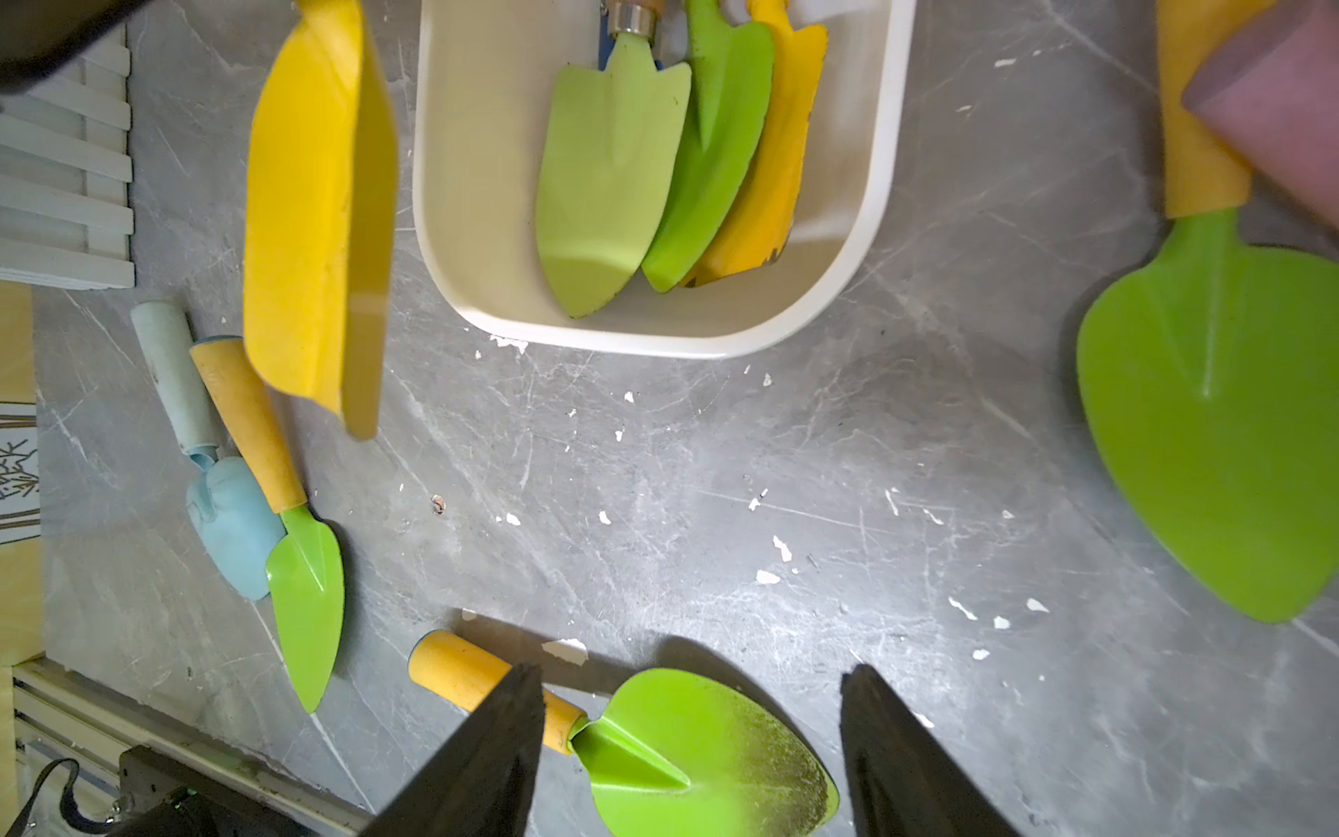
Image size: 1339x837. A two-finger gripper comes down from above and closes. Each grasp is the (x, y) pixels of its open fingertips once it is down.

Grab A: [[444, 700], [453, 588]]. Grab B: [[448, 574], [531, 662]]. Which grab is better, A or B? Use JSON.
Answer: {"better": "A", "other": "slips"}

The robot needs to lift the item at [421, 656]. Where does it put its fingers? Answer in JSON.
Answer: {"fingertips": [[427, 619], [507, 706]]}

